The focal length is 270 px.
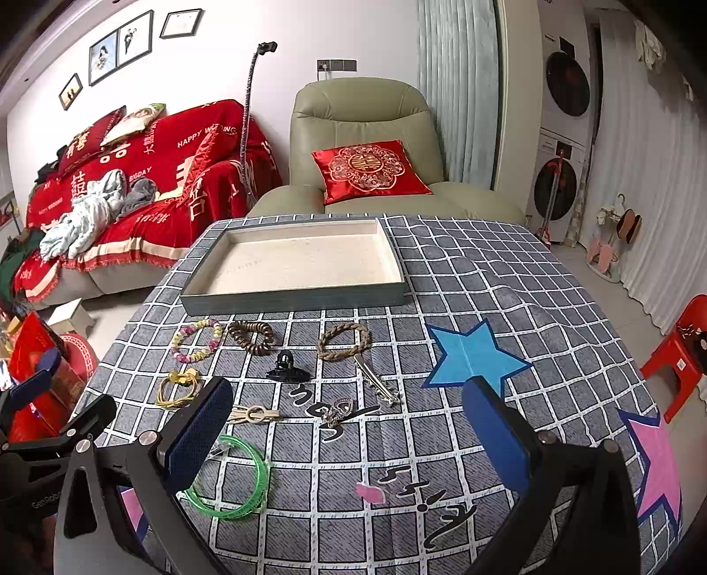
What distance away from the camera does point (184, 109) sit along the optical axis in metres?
1.262

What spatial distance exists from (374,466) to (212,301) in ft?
0.869

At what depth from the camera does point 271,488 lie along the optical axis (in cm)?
17.0

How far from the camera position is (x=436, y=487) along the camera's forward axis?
16.7 centimetres

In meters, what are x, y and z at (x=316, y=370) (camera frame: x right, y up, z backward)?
(-0.030, -0.068, -0.264)

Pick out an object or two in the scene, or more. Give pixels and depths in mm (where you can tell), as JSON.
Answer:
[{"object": "grey cloth", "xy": [464, 274], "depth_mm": 389}, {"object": "black clip", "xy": [287, 369], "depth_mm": 243}, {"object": "grey-green tray", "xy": [292, 303], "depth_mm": 324}, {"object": "brown coil", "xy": [252, 336], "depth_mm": 301}, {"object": "translucent green bangle", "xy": [241, 480]}]

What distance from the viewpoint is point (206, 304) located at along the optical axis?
318mm

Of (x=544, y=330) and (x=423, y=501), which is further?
(x=544, y=330)

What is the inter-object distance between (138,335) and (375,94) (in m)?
1.433

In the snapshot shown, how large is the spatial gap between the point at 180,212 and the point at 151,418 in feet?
3.337

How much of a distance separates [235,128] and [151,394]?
61.68 inches

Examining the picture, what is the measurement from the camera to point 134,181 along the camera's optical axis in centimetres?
120.4

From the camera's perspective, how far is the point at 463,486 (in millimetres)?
163

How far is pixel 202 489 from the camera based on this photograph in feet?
0.528

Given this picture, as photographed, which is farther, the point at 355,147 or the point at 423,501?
the point at 355,147

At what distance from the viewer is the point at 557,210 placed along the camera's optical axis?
4.717 ft

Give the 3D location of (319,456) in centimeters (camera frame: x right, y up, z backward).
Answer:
(-2.1, -12.5, -19.5)

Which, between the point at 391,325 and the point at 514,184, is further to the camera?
the point at 514,184
